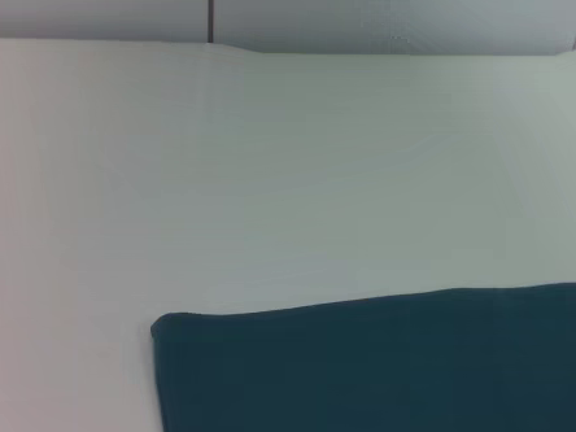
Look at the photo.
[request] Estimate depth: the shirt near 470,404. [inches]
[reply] 15.3 inches from the camera.
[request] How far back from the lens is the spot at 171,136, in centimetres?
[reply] About 60.5 centimetres from the camera.
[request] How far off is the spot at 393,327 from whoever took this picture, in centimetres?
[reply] It's roughly 43.3 centimetres from the lens.
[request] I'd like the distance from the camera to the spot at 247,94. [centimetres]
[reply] Looks like 67.7 centimetres.
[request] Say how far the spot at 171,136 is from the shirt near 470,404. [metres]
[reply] I get 0.319 metres.
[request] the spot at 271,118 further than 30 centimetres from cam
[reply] yes
